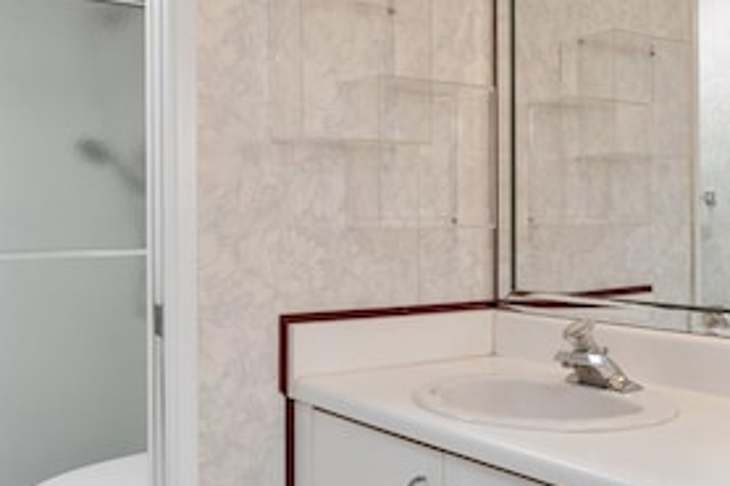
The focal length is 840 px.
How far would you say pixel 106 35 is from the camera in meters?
3.21

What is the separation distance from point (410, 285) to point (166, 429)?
2.09 feet

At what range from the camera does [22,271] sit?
10.1 feet

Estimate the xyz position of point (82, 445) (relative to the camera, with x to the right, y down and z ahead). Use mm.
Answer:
(-1017, 734, 3196)

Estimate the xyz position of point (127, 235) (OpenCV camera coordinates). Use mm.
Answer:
(-884, -34, 3264)

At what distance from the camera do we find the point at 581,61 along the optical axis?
1933 mm

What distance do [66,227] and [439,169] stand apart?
1.67m

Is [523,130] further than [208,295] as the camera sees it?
Yes

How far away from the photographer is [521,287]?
6.84 feet

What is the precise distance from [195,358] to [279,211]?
349 mm

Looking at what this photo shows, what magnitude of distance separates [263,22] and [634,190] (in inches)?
34.9

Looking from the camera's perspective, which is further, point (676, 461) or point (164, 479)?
point (164, 479)

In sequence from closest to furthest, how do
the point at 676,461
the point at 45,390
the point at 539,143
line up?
the point at 676,461 < the point at 539,143 < the point at 45,390

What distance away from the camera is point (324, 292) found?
188 cm

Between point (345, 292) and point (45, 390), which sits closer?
point (345, 292)

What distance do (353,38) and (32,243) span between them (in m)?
1.70

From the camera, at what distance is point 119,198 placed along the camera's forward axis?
10.7 ft

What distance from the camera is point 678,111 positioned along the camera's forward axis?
1.71 m

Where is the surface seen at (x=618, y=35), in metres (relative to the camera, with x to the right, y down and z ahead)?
(0.58, -0.47, 1.85)

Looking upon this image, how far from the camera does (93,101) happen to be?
320cm

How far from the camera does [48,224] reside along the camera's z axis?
10.2ft

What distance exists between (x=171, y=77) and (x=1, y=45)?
64.4 inches

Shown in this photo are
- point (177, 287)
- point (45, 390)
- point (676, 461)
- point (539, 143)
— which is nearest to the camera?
point (676, 461)
